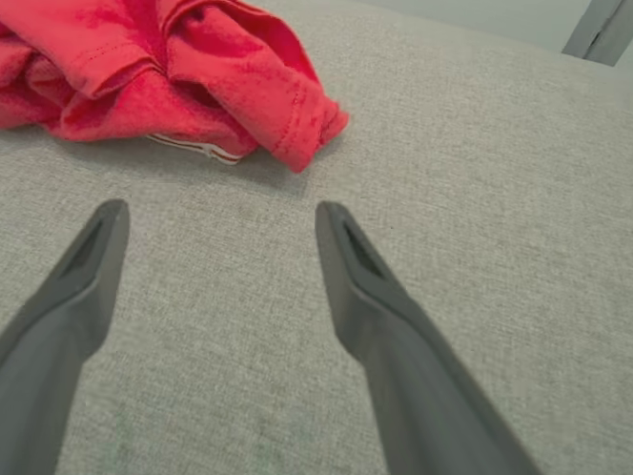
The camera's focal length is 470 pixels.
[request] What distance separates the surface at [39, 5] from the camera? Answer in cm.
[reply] Roughly 19.0 cm.
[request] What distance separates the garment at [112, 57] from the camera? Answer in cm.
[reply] Roughly 18.4 cm.
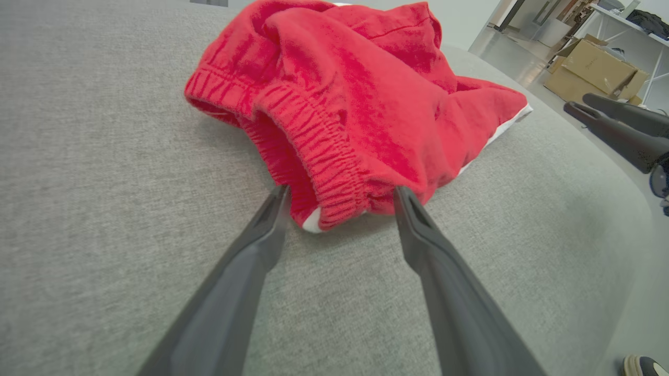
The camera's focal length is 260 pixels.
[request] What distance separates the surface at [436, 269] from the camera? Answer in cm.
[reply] Roughly 7.1 cm.
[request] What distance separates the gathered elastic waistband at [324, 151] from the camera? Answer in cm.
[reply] Roughly 9.9 cm.
